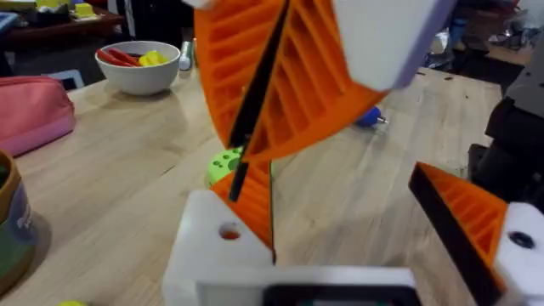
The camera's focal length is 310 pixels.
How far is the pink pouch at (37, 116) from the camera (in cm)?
46.5
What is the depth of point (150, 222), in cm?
35.9
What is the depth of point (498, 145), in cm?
40.8
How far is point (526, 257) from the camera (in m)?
0.129
